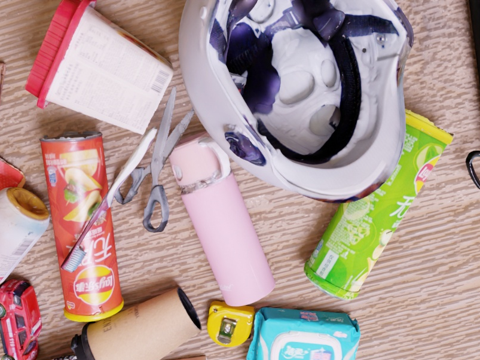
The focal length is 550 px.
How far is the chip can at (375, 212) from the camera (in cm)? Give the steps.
Opposite edges: (428, 120), (323, 292)
Actual size parallel to the image plane ≈ 22.7 cm
Size in pixels = √((428 - 323)² + (292 - 120)²) = 202 px
Distance from the camera = focal length × actual size / size in pixels = 550 × 22.7 / 202 = 61.8 cm
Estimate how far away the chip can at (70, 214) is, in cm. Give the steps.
Opposite edges: (71, 132), (96, 320)
Actual size parallel to the image plane ≈ 22.1 cm
Size in pixels = √((96 - 71)² + (320 - 132)²) = 190 px
Distance from the camera = focal length × actual size / size in pixels = 550 × 22.1 / 190 = 64.0 cm
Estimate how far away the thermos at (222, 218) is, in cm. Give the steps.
Opposite edges: (190, 138), (252, 303)
Actual size parallel to the image plane ≈ 20.1 cm
Size in pixels = √((252 - 190)² + (303 - 138)²) = 176 px
Distance from the camera = focal length × actual size / size in pixels = 550 × 20.1 / 176 = 62.8 cm
